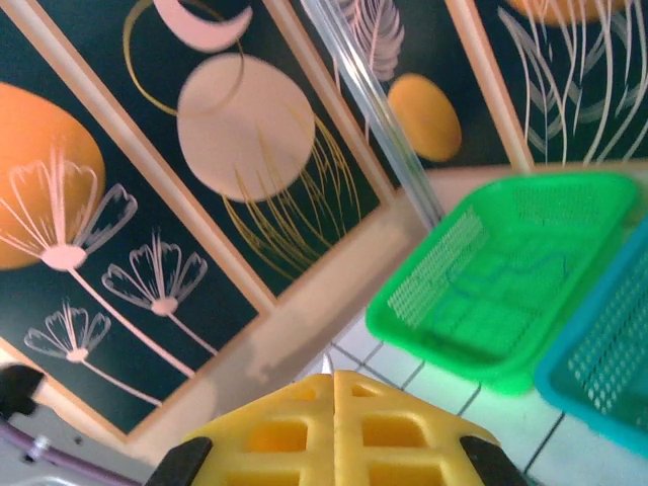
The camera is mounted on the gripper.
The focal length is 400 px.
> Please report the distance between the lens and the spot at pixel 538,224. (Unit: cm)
Roughly 67.9 centimetres from the viewpoint.
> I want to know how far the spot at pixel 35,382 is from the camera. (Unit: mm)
That's 273 millimetres.
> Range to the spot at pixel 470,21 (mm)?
Its depth is about 564 millimetres.
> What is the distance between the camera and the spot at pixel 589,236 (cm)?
The camera is 60.2 centimetres from the spot at pixel 589,236.
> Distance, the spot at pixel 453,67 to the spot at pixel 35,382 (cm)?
~66.6 centimetres
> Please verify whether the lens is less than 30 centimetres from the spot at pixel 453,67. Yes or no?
no
